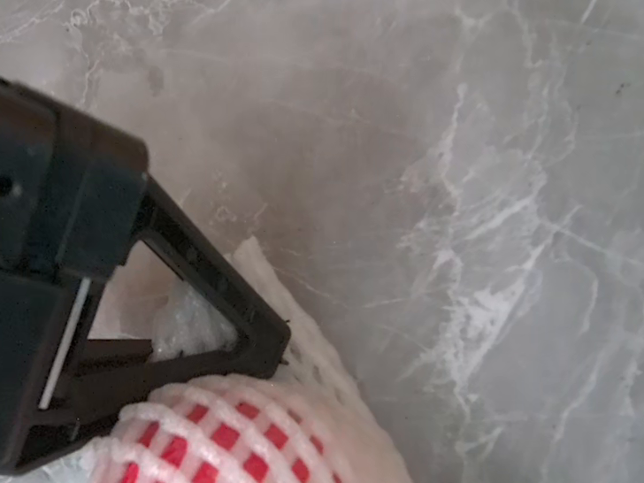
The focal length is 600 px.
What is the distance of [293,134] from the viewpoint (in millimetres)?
209

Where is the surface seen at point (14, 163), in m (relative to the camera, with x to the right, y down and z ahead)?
(-0.038, -0.009, 0.070)

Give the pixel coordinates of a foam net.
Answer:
[234,459]

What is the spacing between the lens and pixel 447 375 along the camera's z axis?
0.546ft

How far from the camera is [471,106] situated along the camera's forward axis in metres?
0.200

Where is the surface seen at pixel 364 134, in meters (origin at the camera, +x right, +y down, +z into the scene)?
(0.011, -0.031, 0.203)

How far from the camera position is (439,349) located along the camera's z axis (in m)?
0.170

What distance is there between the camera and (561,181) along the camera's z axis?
0.185m

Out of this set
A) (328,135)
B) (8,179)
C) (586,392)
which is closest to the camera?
(8,179)

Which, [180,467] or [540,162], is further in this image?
[540,162]

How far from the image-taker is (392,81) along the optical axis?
209mm

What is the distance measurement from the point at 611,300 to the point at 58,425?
0.140m

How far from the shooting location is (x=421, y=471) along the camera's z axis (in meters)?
0.157

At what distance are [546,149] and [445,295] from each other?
49mm

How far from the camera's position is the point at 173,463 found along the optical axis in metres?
0.101

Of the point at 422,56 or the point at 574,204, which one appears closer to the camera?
the point at 574,204

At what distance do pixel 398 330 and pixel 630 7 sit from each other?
0.112m

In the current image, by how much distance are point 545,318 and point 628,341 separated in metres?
0.019
